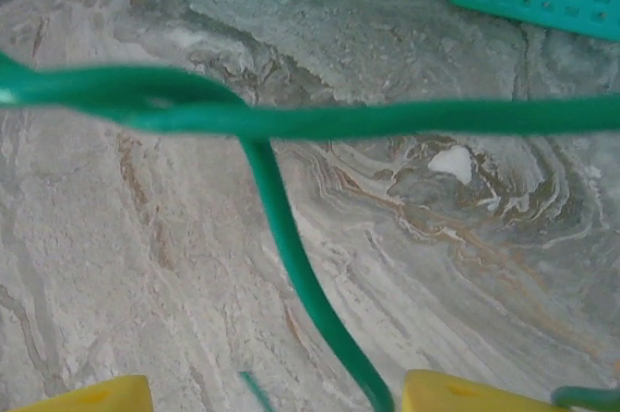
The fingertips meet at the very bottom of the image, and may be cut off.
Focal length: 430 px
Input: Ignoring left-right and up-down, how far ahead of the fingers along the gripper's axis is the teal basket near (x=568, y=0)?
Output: about 14.3 centimetres
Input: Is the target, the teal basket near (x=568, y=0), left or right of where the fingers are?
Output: right
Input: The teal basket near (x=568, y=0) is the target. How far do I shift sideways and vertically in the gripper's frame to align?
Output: 13.0 centimetres right and 8.5 centimetres up
